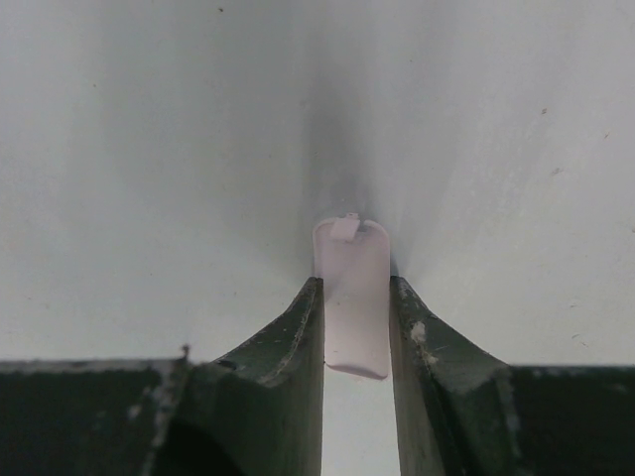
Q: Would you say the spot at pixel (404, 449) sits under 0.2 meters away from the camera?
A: yes
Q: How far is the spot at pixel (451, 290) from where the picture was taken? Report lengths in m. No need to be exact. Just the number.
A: 0.14
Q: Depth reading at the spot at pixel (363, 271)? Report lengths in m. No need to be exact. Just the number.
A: 0.14
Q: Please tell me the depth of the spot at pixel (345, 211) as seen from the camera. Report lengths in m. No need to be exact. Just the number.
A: 0.13
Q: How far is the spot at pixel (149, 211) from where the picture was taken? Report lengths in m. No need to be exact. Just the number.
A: 0.14
